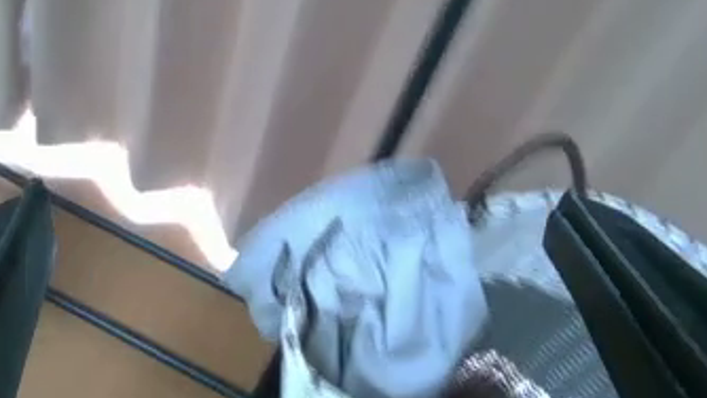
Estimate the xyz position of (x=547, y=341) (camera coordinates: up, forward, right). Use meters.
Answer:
(-0.175, 0.872, 0.234)

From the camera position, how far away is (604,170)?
83.8 cm

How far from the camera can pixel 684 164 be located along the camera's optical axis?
32.00 inches

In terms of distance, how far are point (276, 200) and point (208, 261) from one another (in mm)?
155

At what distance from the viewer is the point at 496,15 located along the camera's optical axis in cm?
78.9

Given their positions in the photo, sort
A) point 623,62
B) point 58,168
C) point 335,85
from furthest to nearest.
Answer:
point 58,168 → point 335,85 → point 623,62

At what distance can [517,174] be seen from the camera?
0.887 meters

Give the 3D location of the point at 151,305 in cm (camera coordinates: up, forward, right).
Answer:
(-16.0, 100.3, -30.2)

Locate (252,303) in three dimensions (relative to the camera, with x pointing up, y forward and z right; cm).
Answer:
(-9.7, 63.0, -9.3)

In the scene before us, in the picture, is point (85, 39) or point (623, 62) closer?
point (623, 62)

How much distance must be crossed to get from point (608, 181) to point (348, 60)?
1.120 ft

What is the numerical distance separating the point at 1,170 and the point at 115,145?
19.2cm

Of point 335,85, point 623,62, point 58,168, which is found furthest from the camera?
point 58,168

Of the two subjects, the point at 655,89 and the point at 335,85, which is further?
the point at 335,85

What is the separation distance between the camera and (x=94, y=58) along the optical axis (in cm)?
102.8

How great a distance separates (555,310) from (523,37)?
31.5cm

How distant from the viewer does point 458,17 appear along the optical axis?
0.610m

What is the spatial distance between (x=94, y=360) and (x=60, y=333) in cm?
6.5

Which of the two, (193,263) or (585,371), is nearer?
(585,371)

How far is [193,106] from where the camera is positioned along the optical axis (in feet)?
3.389

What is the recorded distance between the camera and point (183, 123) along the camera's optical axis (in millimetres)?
1051

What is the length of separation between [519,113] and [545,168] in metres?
0.075

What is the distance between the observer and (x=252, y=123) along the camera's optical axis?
0.977 metres
